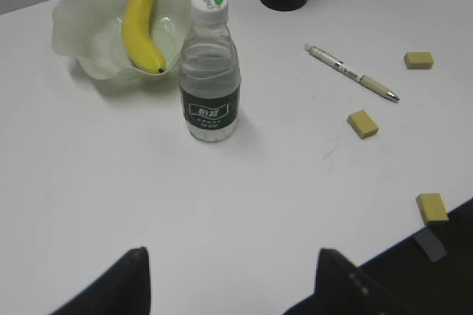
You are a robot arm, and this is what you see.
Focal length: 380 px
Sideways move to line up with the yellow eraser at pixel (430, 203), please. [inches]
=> right by 8.3 in
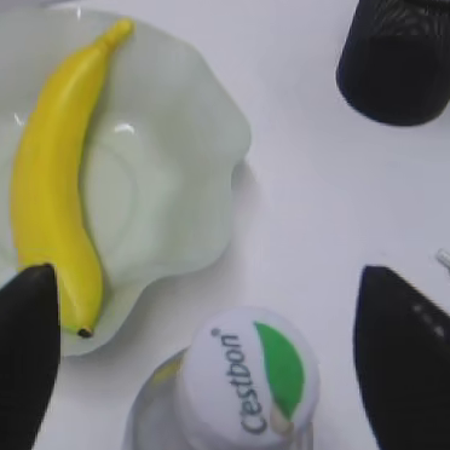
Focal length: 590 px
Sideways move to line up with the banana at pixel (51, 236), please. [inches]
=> left by 2.8 in
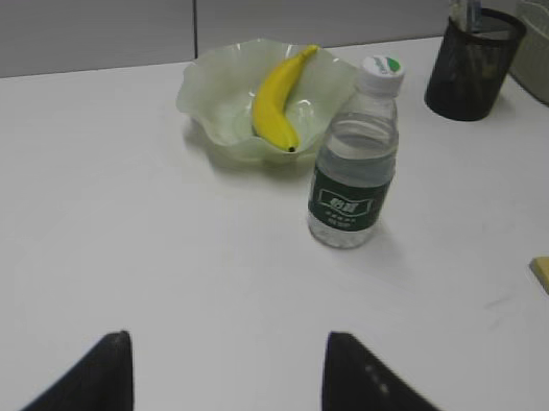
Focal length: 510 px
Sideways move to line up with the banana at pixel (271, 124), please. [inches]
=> right by 2.1 in
